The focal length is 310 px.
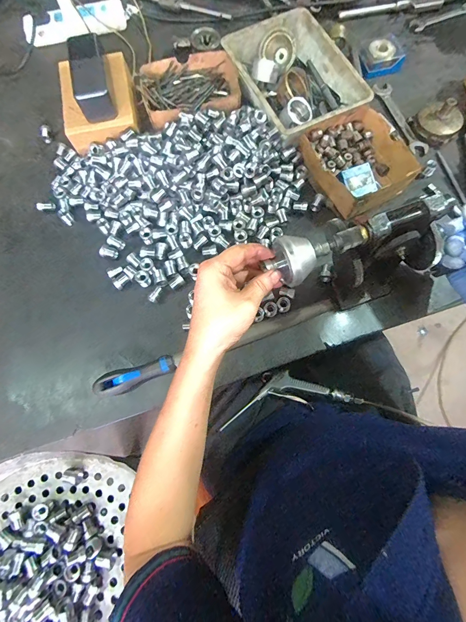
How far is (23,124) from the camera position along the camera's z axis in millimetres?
606

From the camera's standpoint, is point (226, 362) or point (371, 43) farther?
point (371, 43)

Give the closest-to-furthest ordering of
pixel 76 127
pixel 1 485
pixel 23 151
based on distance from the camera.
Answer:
pixel 1 485 < pixel 76 127 < pixel 23 151

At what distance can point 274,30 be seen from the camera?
565 mm

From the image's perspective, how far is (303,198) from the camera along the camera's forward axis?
52.2 cm

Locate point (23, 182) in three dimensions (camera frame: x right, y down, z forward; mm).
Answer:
(-383, -235, 565)

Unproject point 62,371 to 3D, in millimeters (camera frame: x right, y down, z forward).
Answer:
(-254, 90, 462)

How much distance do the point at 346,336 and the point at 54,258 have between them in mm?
496

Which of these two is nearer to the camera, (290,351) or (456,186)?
(290,351)

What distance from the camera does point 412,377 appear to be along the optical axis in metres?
1.065

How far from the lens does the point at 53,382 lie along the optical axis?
1.515 feet

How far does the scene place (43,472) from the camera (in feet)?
1.521

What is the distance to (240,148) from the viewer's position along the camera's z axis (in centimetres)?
51.2

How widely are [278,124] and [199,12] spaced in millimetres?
396

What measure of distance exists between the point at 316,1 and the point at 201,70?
0.309 m

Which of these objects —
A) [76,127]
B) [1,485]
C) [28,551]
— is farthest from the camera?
[76,127]

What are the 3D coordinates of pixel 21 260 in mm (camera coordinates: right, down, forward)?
(-358, -86, 522)

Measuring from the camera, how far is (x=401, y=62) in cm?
60.2

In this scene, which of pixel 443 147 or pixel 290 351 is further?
pixel 443 147

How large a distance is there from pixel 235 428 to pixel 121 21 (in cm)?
87.1

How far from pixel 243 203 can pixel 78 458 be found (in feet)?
1.562

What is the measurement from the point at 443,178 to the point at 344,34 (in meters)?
0.344

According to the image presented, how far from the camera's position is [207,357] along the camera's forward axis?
0.948 ft
